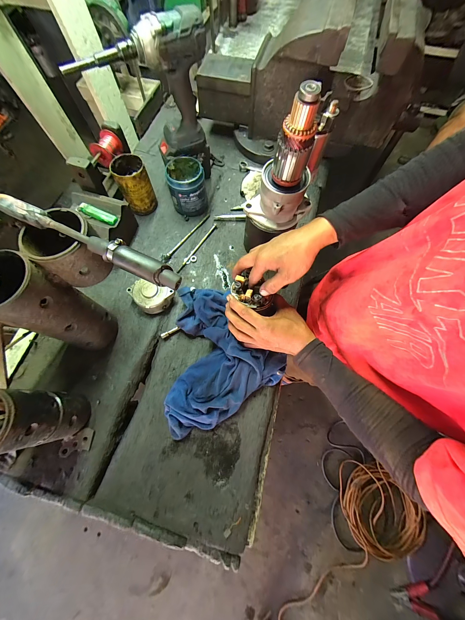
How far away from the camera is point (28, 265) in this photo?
0.280 metres

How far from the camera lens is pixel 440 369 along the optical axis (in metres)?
0.221

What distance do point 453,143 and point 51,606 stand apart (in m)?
1.927

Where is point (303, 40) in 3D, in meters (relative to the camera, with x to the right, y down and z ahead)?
(0.142, -0.536, 0.435)

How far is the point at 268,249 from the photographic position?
0.340m

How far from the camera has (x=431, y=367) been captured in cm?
23.5

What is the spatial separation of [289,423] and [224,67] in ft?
4.702

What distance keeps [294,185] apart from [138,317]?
0.410m

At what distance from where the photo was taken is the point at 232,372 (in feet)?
1.398

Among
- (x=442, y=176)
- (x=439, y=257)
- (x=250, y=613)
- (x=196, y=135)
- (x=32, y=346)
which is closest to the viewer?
(x=439, y=257)

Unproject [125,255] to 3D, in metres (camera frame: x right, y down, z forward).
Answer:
(-0.133, -0.068, 0.270)

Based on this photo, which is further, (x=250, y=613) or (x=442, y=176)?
(x=250, y=613)

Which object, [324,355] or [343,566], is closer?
[324,355]

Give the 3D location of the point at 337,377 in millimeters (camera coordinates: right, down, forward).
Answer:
(163, 106, 341)

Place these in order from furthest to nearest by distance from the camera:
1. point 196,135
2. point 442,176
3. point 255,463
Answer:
point 196,135 > point 255,463 > point 442,176

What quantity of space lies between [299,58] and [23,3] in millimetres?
756

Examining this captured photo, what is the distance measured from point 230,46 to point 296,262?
1.111 metres

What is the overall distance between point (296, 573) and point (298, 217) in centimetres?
152.2

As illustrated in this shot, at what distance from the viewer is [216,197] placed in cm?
63.4

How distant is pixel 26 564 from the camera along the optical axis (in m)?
1.010

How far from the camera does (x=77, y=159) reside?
0.453m

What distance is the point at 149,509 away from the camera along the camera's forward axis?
383 millimetres
